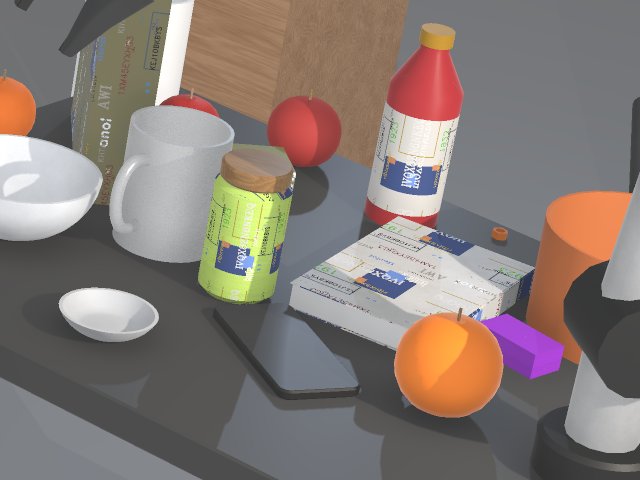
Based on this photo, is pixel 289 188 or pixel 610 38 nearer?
pixel 289 188

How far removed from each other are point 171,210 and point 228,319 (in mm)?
128

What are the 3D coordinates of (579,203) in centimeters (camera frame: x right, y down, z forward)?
(22.0, -3.1, 243.5)

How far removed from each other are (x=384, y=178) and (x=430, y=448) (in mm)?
416

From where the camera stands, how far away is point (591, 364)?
6.949 ft

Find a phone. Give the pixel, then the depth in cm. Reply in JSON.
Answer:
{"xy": [285, 351], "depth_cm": 225.5}

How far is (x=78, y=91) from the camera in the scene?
2582 millimetres

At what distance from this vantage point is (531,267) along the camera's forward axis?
2453 mm

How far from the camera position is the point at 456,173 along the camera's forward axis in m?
4.92

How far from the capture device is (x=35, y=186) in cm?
243.9

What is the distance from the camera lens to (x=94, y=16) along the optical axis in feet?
6.11

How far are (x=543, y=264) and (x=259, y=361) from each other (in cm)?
27.8

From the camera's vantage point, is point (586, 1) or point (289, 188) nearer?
point (289, 188)

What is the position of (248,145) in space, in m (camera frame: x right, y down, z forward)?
(-0.064, -0.085, 2.565)

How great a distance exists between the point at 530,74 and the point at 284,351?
324.6 cm

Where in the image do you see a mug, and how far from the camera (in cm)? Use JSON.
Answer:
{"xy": [168, 182], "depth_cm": 235.8}

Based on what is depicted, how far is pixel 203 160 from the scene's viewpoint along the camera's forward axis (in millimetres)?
2356

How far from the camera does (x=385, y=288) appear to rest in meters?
2.36

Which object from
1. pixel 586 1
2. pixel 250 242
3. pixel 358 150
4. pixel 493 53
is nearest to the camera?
pixel 250 242
